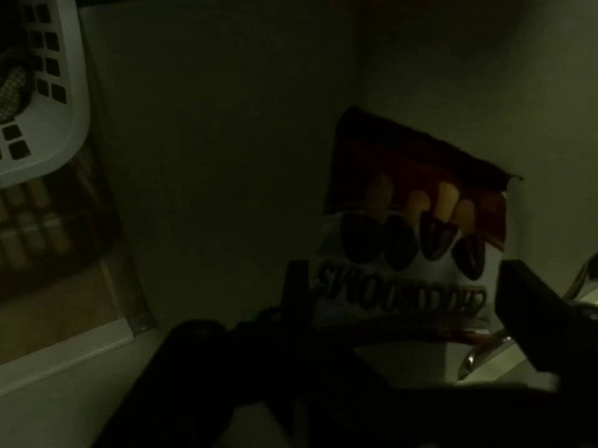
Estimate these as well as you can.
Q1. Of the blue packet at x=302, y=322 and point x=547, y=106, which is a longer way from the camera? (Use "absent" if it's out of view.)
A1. absent

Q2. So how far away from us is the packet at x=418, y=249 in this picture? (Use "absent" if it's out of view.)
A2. 17.1 centimeters

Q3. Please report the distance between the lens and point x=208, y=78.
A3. 28.5 centimeters

